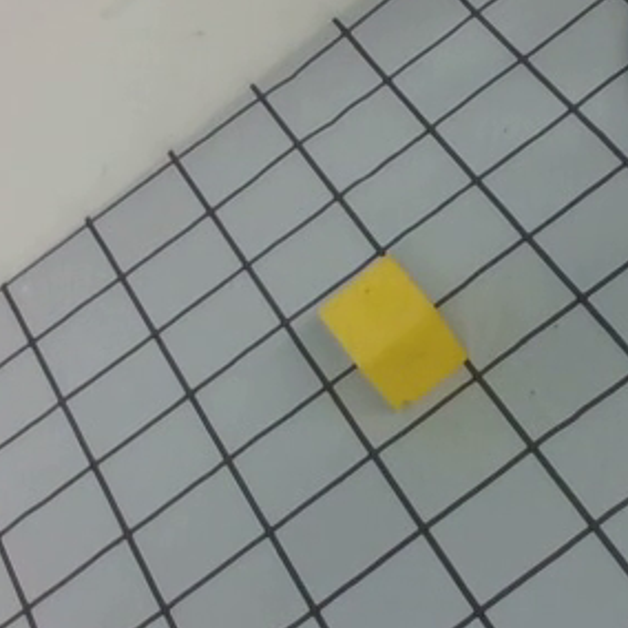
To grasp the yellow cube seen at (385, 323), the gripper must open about 4.8 cm.
